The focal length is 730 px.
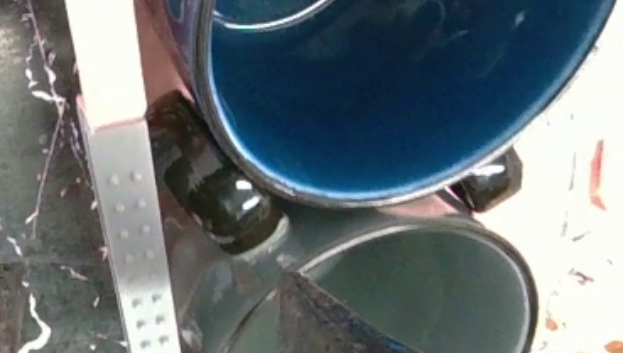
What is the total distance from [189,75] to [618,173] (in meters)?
0.240

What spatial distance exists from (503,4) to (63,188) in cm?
13.4

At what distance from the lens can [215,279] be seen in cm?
16.4

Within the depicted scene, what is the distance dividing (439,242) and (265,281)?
47 mm

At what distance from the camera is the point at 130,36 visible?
0.389 feet

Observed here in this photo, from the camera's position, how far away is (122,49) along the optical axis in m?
0.119

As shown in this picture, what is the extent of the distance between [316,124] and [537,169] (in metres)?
0.154

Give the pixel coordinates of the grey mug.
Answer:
[399, 308]

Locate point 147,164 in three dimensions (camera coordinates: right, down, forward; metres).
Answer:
(-0.030, -0.002, 0.133)

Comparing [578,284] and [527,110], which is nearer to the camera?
[527,110]

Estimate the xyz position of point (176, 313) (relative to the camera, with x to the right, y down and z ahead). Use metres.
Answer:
(-0.031, 0.031, 0.165)

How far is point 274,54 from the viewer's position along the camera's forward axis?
0.206 meters

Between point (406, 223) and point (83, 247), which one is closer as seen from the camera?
point (406, 223)

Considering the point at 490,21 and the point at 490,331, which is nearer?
the point at 490,21

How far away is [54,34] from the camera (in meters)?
0.196

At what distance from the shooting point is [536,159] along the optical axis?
0.992 feet

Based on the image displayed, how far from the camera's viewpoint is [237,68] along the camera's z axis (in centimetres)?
19.3

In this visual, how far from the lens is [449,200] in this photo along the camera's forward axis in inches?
7.15
